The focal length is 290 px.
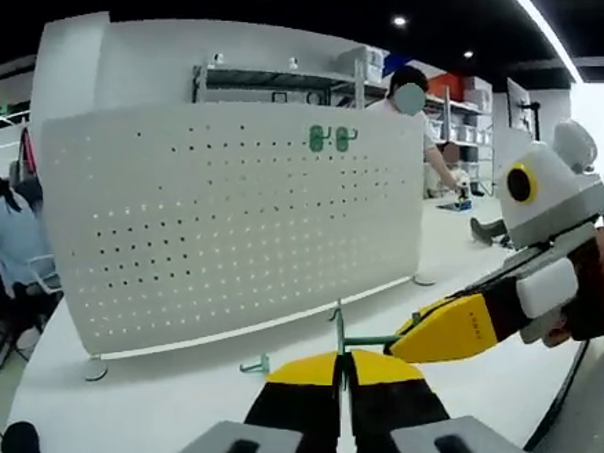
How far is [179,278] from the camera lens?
414mm

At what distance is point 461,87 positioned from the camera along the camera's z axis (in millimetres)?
4101

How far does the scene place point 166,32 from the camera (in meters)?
2.202

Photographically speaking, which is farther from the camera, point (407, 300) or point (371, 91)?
point (371, 91)

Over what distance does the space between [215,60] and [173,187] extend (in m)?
2.104

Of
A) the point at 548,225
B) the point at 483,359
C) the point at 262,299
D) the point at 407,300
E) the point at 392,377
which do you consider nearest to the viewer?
the point at 392,377

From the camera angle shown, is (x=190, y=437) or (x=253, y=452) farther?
(x=190, y=437)

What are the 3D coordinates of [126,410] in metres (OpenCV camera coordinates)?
(-0.239, 0.240, 0.273)

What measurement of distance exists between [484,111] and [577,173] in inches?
195.72

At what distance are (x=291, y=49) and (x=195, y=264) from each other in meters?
3.181

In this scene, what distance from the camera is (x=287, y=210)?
475mm

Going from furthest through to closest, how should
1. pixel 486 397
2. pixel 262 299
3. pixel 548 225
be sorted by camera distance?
pixel 262 299 > pixel 486 397 > pixel 548 225

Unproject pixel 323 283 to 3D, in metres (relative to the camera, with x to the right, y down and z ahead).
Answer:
(0.039, 0.107, 0.535)

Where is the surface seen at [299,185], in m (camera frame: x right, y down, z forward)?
(-0.004, -0.066, 0.476)

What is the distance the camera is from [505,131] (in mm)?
4029

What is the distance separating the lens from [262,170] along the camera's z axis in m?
0.443

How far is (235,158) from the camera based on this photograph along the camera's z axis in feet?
1.377

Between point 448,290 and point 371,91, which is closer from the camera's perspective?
point 448,290

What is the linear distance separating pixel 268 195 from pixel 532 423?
49.0 cm

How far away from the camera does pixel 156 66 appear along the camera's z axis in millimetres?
2247

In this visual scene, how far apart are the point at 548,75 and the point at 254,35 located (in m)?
4.958

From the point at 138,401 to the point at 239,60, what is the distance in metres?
3.060

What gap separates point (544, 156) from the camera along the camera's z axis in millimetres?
129
